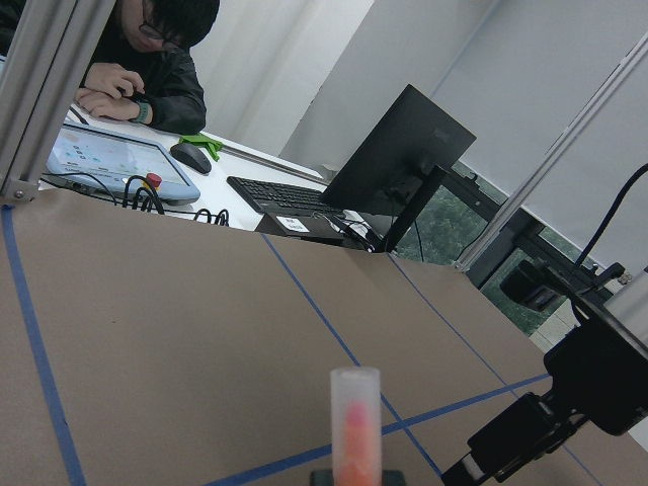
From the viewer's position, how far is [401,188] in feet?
4.152

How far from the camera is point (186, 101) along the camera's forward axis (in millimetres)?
1320

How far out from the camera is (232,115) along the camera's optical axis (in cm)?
267.8

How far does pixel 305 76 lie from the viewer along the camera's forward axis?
2383mm

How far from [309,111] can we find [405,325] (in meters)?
1.733

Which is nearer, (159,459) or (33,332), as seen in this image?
(159,459)

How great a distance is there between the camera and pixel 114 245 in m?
0.563

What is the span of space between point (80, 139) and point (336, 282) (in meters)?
0.559

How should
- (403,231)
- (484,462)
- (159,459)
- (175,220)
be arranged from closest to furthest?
(484,462), (159,459), (175,220), (403,231)

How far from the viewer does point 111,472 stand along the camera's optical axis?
34.5 cm

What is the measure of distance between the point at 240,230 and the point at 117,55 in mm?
738

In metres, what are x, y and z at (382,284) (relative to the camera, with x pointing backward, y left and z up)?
(-0.970, -0.120, -0.080)

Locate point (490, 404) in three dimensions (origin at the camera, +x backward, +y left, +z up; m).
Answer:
(-0.806, -0.286, -0.274)

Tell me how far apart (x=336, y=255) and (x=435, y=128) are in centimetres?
45.4

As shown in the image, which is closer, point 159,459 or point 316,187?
point 159,459

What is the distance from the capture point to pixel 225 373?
497mm

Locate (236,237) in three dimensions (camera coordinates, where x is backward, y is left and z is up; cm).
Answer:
(-76.2, 14.2, 1.2)

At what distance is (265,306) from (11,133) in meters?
0.354

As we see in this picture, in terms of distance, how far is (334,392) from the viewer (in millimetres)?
146

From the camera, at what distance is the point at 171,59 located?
1.307m

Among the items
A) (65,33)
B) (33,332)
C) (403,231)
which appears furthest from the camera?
(403,231)

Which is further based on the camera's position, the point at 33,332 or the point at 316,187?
the point at 316,187

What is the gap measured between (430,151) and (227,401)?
0.935 m
